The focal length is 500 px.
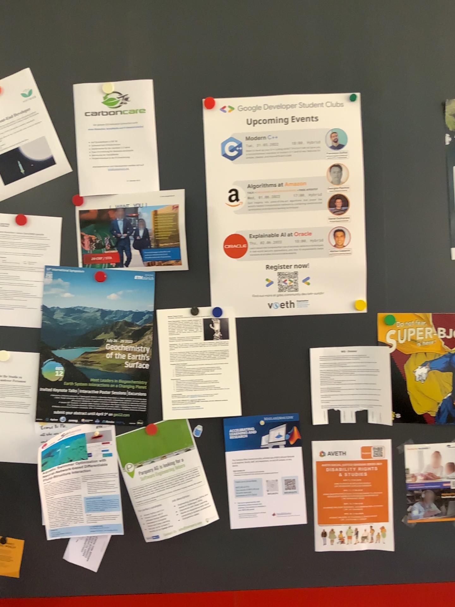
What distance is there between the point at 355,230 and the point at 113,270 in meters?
0.65

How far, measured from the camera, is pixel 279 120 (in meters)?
1.34

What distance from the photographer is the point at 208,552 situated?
4.45 feet

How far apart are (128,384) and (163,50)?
2.93 feet

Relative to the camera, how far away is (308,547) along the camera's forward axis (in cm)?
136

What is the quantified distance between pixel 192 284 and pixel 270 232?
0.82 feet

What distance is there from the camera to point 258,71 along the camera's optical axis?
1.34 m

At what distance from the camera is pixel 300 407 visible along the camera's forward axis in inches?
53.4

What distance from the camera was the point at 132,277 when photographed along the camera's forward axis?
1.35 metres

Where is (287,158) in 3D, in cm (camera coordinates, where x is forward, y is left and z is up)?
(134, -16, 37)

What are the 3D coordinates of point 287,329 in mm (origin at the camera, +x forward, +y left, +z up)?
(1353, -161, -88)

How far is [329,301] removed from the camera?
4.43 ft

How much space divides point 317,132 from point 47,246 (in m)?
0.78

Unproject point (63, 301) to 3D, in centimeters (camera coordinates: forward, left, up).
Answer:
(135, 44, -1)

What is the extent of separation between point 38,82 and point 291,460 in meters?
1.21

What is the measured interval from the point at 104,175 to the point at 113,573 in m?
1.06

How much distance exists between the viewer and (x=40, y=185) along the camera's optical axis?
135cm

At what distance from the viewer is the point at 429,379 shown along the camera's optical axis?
133 centimetres
